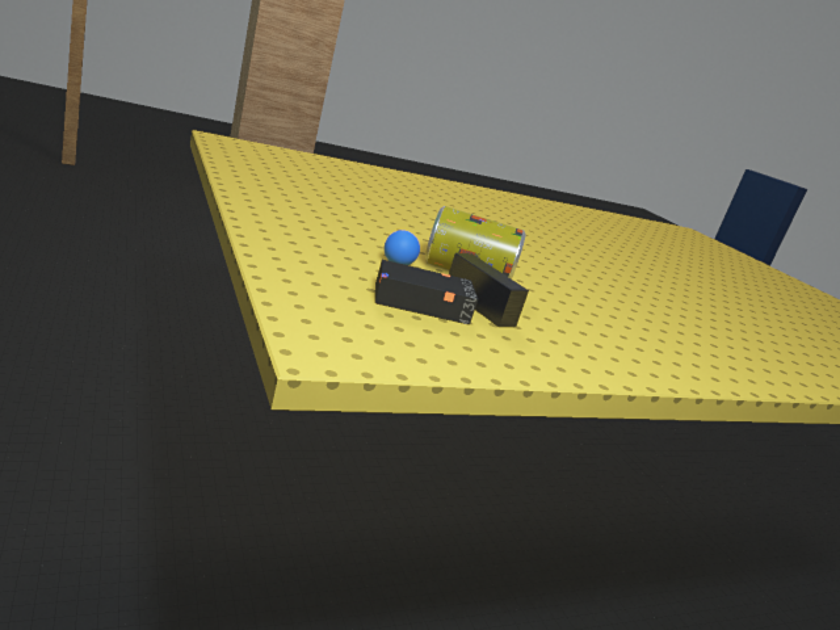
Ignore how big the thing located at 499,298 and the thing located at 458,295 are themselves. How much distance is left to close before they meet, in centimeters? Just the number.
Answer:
0.7
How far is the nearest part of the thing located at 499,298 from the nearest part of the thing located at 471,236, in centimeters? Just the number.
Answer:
2.5
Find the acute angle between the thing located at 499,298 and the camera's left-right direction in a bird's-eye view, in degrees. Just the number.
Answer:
56
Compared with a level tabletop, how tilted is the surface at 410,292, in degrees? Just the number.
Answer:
90
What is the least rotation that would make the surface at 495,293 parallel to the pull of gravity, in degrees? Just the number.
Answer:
0
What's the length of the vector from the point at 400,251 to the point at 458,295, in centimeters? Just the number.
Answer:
13.2
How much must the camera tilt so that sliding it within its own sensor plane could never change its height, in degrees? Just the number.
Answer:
69
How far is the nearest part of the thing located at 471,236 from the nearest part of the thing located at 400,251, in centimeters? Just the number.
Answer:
1.2
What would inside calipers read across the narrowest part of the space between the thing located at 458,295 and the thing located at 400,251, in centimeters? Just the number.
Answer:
6.5
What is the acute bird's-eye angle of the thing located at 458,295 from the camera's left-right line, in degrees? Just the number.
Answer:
3
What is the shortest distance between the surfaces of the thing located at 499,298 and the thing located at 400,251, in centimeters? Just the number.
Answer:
4.8
